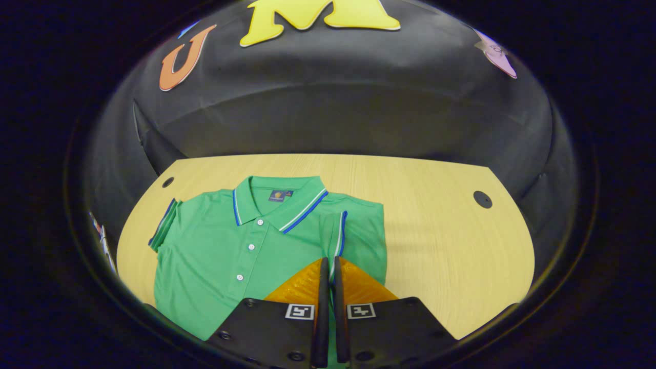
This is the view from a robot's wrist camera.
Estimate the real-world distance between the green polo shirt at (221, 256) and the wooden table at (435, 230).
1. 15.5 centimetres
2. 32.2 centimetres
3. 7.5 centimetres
2. 32.2 centimetres
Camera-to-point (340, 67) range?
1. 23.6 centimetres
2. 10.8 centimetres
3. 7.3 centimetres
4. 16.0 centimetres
1. 23.6 centimetres
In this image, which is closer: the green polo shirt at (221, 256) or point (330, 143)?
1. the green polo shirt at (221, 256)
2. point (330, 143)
1. the green polo shirt at (221, 256)
